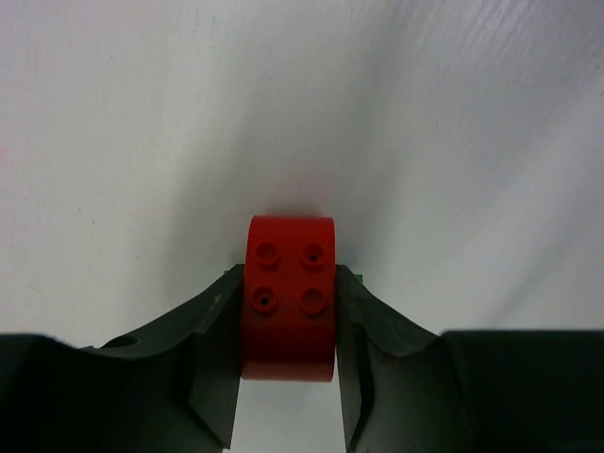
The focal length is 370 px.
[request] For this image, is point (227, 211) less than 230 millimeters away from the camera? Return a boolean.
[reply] True
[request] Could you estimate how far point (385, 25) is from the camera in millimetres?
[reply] 125 millimeters
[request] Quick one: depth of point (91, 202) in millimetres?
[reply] 159 millimeters
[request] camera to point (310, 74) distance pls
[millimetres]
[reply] 133 millimeters
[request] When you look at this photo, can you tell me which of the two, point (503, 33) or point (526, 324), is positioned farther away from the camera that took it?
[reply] Point (526, 324)
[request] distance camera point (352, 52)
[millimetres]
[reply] 130 millimeters
